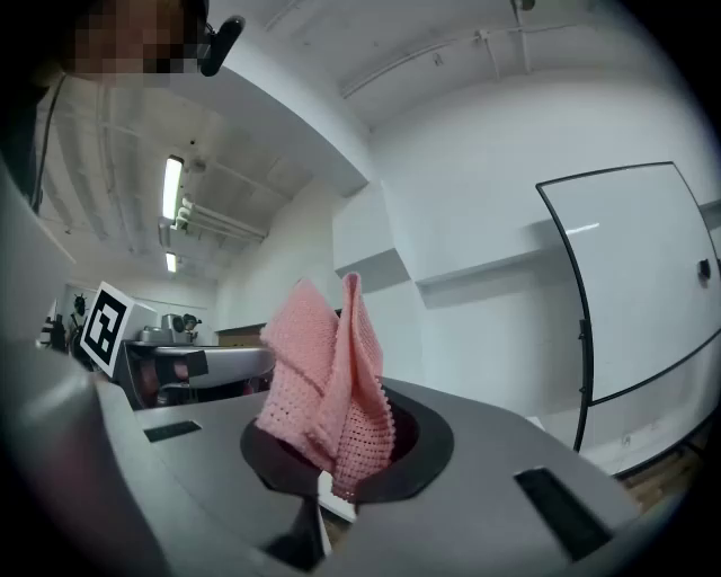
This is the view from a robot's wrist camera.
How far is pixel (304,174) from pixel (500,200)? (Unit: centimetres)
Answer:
~199.1 centimetres
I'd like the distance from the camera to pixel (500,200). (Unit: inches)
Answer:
26.0 inches.
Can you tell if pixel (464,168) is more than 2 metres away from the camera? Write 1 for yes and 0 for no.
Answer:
0
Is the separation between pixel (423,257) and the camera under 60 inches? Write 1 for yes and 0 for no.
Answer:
1
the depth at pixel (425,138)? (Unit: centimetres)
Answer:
Depth: 96.8 centimetres.
